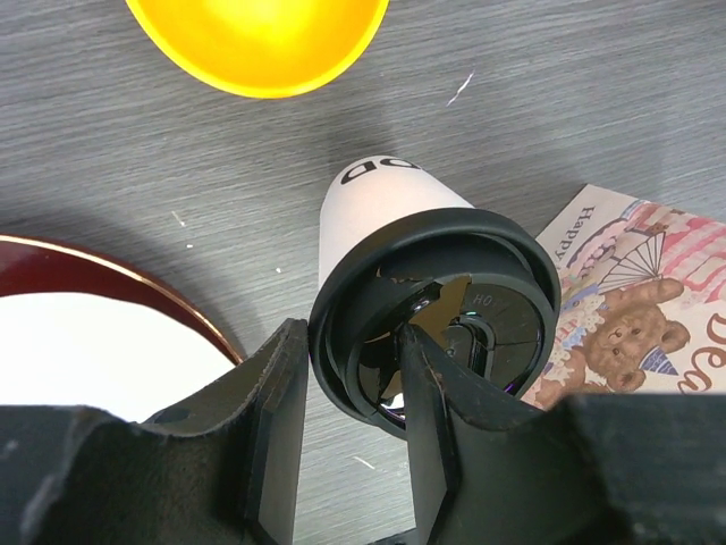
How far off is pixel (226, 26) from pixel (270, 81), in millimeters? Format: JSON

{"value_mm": 40}

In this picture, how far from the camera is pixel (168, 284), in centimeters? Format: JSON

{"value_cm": 27.6}

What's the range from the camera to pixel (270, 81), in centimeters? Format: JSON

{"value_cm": 19.8}

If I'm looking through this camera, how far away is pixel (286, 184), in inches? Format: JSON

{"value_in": 10.6}

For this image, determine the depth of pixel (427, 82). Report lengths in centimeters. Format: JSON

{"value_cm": 26.4}

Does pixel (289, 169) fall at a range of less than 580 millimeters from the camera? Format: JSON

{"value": true}

